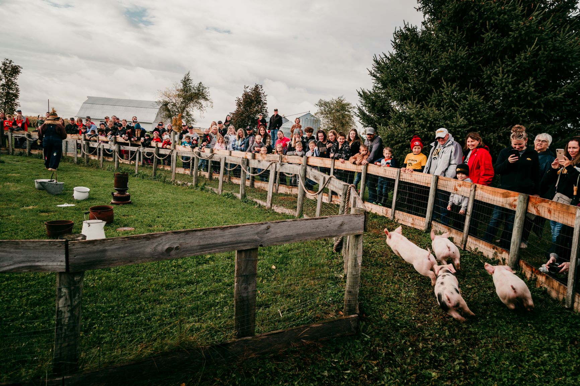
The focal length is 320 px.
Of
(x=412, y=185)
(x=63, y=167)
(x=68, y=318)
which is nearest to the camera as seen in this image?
(x=68, y=318)

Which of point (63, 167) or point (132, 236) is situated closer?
point (132, 236)

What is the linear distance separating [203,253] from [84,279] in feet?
7.91

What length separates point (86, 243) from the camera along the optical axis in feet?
7.55

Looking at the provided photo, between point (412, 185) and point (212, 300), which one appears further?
point (412, 185)

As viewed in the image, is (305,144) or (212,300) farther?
(305,144)

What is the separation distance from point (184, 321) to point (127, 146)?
15333 millimetres

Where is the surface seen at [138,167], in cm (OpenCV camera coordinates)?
(-749, -129, 1609)

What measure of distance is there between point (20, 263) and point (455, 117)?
31.5ft

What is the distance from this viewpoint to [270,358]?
302 centimetres

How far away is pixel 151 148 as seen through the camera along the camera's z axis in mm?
15867

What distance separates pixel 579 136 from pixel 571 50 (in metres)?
4.81

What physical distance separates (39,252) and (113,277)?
235cm

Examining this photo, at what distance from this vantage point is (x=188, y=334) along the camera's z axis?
10.0 ft

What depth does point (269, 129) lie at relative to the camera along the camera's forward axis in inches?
583

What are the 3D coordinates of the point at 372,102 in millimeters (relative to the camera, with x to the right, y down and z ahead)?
(2883, -3153, 11344)

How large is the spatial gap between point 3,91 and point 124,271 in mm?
32243

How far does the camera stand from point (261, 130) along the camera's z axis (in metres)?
12.4

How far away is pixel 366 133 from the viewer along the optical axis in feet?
31.0

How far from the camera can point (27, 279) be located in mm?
4082

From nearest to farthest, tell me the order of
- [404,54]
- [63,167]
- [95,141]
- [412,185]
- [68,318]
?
1. [68,318]
2. [412,185]
3. [404,54]
4. [63,167]
5. [95,141]

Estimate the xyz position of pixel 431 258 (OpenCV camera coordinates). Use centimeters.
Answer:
(196, 91, 449)

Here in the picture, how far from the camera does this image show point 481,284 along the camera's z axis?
15.3 ft
